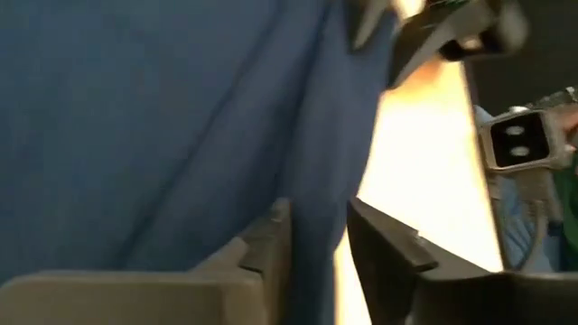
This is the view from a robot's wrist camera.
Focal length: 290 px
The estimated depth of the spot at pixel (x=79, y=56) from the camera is 5 inches.
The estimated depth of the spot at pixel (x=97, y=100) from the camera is 5 inches.
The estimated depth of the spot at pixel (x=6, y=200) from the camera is 4 inches.
